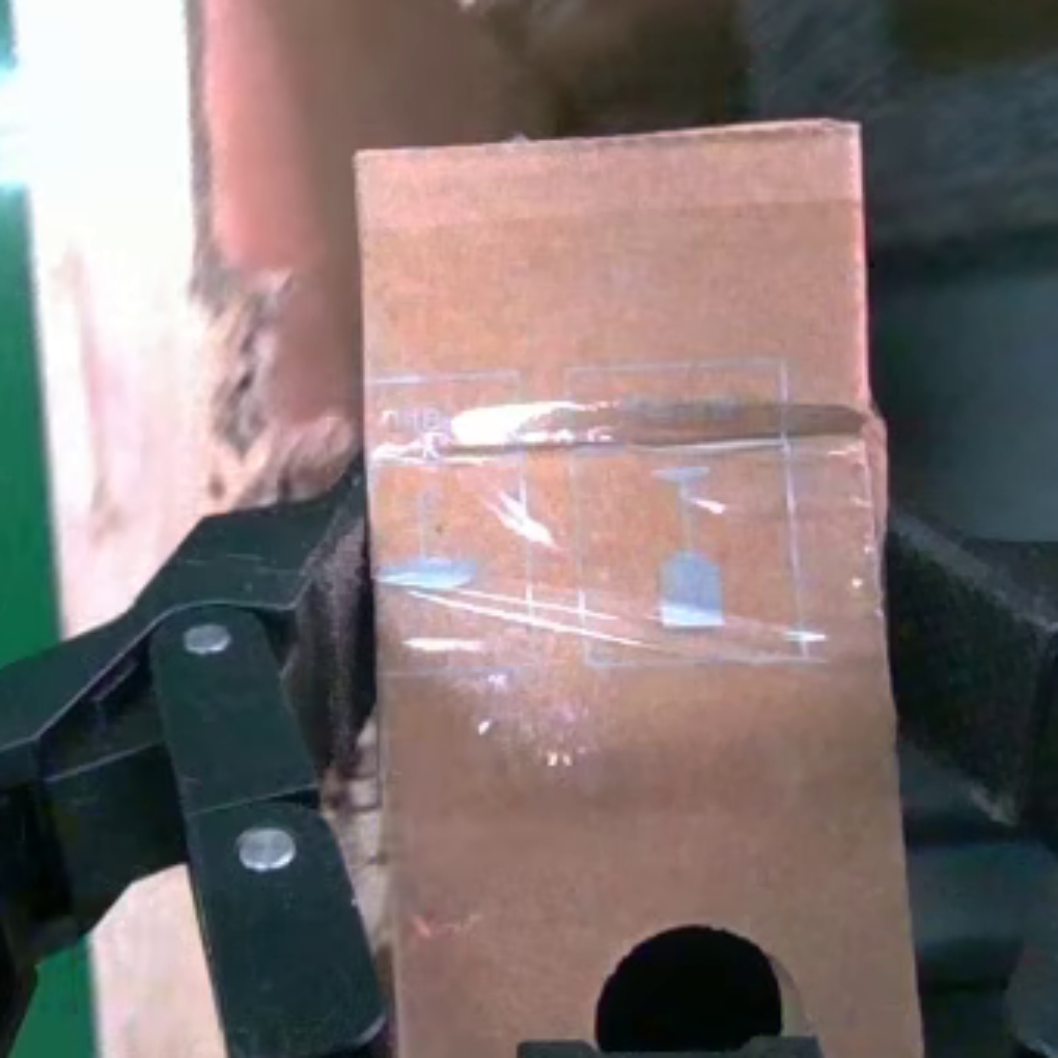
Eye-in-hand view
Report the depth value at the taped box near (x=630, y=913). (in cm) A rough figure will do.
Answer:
14
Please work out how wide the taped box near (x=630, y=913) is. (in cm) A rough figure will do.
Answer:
5
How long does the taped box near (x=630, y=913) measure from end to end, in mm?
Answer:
83
